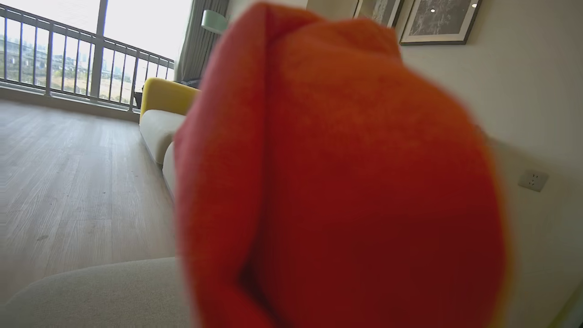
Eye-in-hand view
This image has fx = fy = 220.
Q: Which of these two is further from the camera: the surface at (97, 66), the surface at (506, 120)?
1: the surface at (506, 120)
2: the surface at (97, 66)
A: 2
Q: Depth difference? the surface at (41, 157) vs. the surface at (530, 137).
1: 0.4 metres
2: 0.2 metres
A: 1
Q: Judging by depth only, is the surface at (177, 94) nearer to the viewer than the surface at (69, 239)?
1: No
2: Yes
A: 1
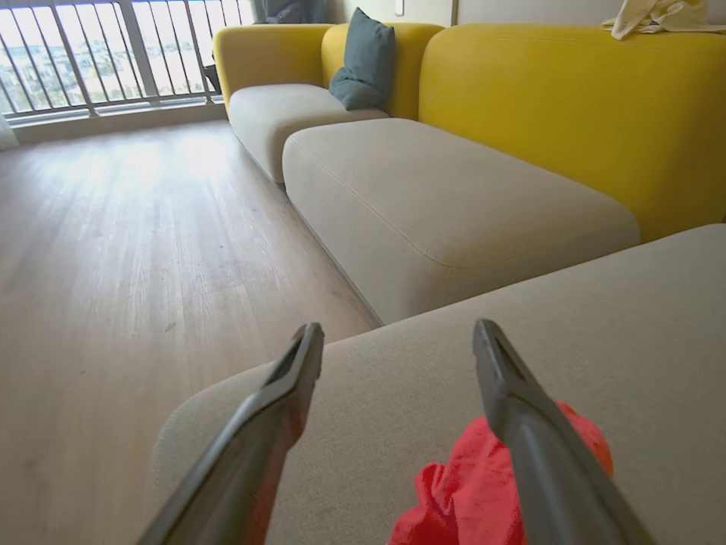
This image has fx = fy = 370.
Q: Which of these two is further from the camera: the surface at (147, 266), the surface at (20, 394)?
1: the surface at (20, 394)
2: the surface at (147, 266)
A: 2
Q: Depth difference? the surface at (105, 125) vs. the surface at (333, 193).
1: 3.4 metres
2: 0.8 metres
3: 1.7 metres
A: 3
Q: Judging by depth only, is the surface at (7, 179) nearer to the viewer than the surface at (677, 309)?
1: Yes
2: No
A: 2
